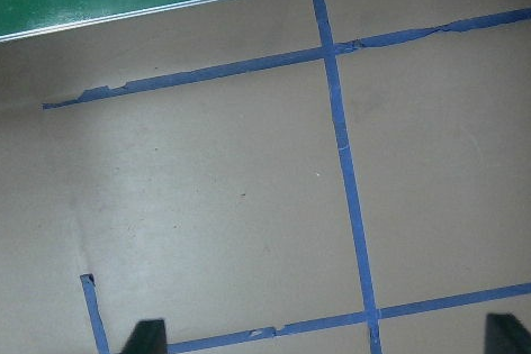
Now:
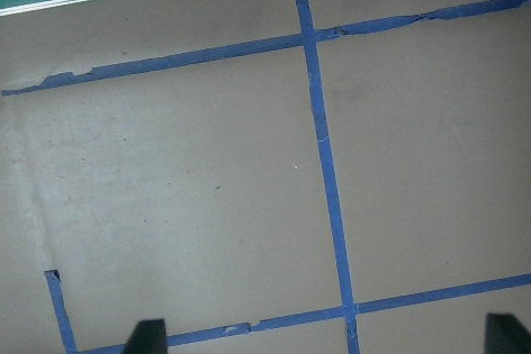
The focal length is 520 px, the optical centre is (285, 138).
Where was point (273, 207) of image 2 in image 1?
[297, 213]
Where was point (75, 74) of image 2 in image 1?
[111, 88]
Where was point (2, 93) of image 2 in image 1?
[43, 107]
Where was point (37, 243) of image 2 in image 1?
[73, 248]
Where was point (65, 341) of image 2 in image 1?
[99, 343]
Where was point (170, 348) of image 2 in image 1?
[198, 352]
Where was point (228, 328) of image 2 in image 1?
[254, 332]
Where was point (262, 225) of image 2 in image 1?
[286, 231]
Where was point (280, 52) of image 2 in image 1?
[302, 65]
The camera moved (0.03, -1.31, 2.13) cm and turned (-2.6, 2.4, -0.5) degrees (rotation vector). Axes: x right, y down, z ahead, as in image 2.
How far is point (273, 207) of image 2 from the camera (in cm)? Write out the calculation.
In image 1: (297, 213)
Lens distortion: small
With the camera's turn undone = (297, 213) rotated by (2.6, -2.4, 0.5) degrees = (275, 189)
Shift in y = 189 − 207 = -18 px
Pixels from centre = 189 − 138 = 51 px
Depth = (focal length × move down − pixels from centre × move ahead) / shift = (520 × (-1.31) − 51 × 2.13) / (-18) = (-681.2 − 108.63) / (-18) = -789.83 / (-18) = 43.9 cm
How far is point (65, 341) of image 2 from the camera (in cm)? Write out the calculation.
In image 1: (99, 343)
Lens distortion: small
With the camera's turn undone = (99, 343) rotated by (2.6, -2.4, 0.5) degrees = (76, 318)
Shift in y = 318 − 341 = -23 px
Pixels from centre = 318 − 138 = 180 px
Depth = (focal length × move down − pixels from centre × move ahead) / shift = (520 × (-1.31) − 180 × 2.13) / (-23) = (-681.2 − 383.4) / (-23) = -1064.6 / (-23) = 46.3 cm
